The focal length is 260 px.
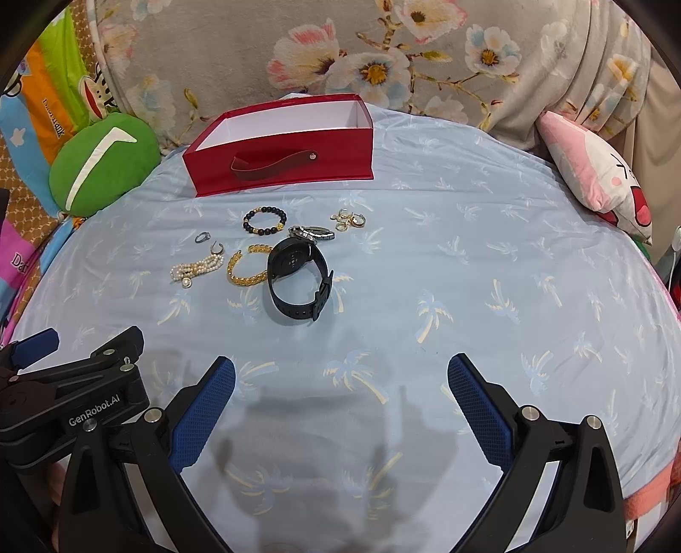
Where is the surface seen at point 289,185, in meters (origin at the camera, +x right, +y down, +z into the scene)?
(-0.090, -0.169, 0.417)

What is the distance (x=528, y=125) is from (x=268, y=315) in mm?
800

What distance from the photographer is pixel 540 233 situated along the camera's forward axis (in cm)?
33.1

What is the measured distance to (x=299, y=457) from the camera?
159 millimetres

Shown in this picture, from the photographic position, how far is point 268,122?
20.77 inches

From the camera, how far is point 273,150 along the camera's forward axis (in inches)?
14.41

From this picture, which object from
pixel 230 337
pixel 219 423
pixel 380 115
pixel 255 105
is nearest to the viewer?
pixel 219 423

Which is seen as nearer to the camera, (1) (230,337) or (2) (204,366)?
(2) (204,366)

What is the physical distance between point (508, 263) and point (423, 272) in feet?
0.402

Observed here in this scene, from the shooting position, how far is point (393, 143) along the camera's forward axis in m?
0.514

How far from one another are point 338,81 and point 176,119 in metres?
0.456

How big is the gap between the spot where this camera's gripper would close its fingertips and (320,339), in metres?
0.098

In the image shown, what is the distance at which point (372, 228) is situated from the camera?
328mm

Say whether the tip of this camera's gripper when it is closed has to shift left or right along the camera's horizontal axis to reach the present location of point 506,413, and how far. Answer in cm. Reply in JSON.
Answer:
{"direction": "right", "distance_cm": 5.2}

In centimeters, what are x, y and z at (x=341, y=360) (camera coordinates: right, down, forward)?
(-0.1, 6.2, 21.1)

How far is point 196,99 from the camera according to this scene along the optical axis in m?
0.482

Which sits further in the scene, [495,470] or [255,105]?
[255,105]

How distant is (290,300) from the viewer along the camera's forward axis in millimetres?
253

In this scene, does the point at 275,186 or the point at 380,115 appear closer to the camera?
the point at 275,186

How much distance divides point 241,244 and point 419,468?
12.01 inches

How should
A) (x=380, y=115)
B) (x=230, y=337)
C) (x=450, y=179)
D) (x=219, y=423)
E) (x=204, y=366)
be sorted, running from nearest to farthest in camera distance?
1. (x=219, y=423)
2. (x=204, y=366)
3. (x=230, y=337)
4. (x=450, y=179)
5. (x=380, y=115)

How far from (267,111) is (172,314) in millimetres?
512

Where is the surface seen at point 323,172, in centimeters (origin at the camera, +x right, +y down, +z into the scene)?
(-3.1, -18.9, 40.9)

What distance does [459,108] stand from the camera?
0.547 meters

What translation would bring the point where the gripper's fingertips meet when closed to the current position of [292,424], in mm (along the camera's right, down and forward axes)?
(-38, 67, 46)

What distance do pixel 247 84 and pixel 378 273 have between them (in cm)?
60.2

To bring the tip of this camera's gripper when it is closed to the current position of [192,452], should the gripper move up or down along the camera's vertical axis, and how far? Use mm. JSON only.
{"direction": "down", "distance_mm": 19}
